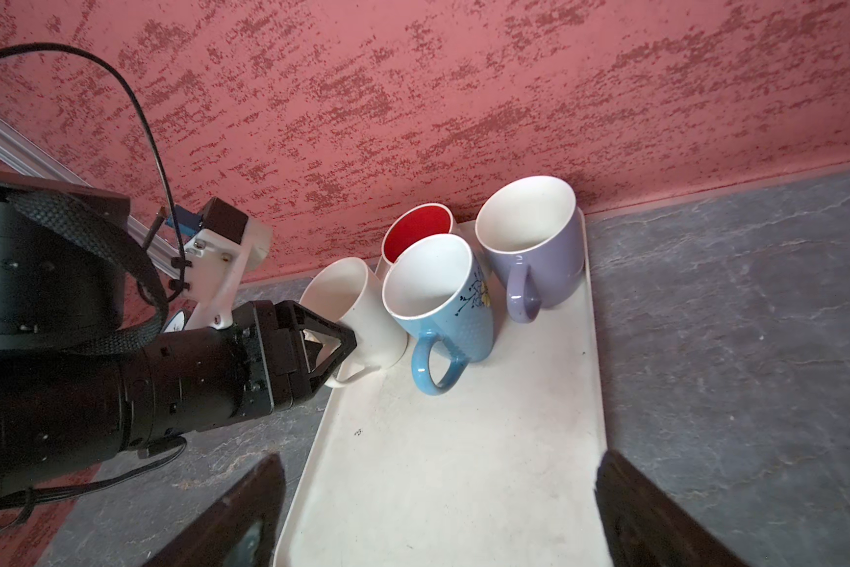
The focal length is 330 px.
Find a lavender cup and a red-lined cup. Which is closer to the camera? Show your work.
Lavender cup: at (528, 225), depth ≈ 32.4 cm
Red-lined cup: at (430, 219), depth ≈ 37.4 cm
Depths: 32.4 < 37.4
Closer to the camera: lavender cup
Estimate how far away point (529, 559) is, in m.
0.219
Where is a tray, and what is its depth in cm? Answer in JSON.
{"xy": [443, 493], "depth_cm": 26.6}
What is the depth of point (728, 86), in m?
0.270
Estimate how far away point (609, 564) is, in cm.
20.1
